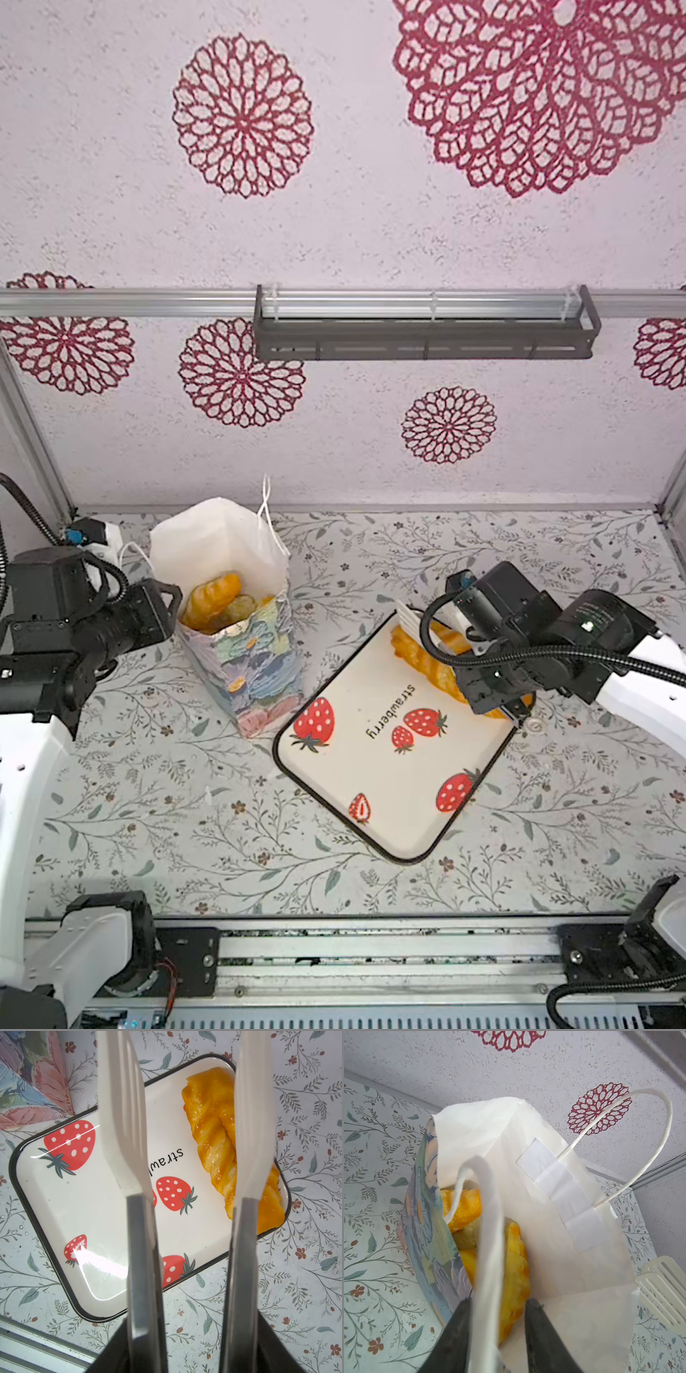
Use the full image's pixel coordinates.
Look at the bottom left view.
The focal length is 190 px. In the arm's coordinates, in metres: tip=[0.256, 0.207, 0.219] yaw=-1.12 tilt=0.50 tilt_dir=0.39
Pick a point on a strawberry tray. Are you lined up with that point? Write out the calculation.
Strawberry tray: at (101, 1214)
Spot straight below the gripper: (188, 1237)
Error right in the picture ≈ -0.130 m
Error up in the picture ≈ 0.032 m
Picture right, in the arm's axes = (cos(yaw), sin(yaw)) = (cos(-1.12), sin(-1.12)) = (0.436, -0.900)
Picture up, in the arm's axes = (-sin(yaw), cos(yaw)) = (0.900, 0.436)
Move = error right × picture right + error up × picture up = -0.130 × (0.436, -0.900) + 0.032 × (0.900, 0.436) = (-0.028, 0.131) m
New position = tip + move = (0.256, 0.207) + (-0.028, 0.131) = (0.228, 0.338) m
Length of the move = √((-0.028)² + 0.131²) = 0.134 m
Lined up (within 0.02 m)? 0.134 ≥ 0.02, so no
